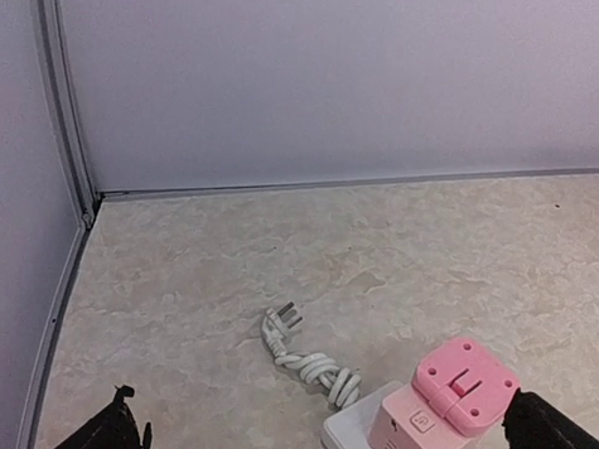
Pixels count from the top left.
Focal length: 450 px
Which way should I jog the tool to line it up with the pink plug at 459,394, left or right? right
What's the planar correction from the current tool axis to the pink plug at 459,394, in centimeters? 9.0 right, then 13.3 down
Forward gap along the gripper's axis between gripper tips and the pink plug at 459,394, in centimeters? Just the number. 11.5
